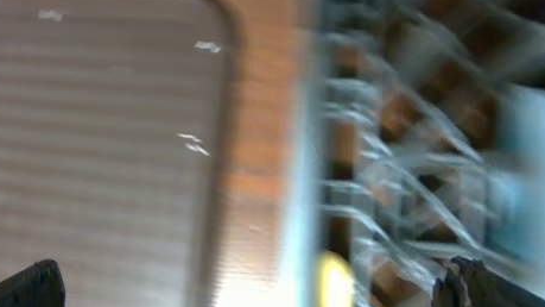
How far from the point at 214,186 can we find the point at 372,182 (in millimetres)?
110

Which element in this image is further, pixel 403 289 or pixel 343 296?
pixel 403 289

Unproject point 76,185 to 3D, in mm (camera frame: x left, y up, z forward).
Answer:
(153, -25, 291)

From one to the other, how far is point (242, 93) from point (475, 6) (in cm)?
16.4

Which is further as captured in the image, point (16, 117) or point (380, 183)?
point (16, 117)

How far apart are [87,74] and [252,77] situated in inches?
5.21

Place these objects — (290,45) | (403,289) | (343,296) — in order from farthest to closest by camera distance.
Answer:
(290,45) > (403,289) > (343,296)

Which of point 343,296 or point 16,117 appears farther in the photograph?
point 16,117

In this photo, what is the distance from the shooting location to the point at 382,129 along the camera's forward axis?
265 millimetres

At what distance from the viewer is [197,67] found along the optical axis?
28.4 cm

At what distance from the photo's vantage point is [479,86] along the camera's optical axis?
25.7 cm

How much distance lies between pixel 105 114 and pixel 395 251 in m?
0.230

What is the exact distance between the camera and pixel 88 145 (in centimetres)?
29.1

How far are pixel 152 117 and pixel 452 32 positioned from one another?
21.7cm

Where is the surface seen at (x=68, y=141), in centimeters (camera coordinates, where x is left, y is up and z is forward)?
(16.2, 1.0, 29.4)

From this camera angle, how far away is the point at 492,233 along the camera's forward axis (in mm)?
241

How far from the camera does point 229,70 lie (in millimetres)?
284

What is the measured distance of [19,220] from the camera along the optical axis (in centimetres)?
29.5

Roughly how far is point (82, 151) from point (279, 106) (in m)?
0.157

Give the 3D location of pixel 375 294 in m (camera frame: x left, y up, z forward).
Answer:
(-0.069, -0.094, 0.263)

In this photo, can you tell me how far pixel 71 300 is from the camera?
28.7cm

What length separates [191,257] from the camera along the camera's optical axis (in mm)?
277

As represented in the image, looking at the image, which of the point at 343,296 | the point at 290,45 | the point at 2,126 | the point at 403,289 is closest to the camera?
the point at 343,296
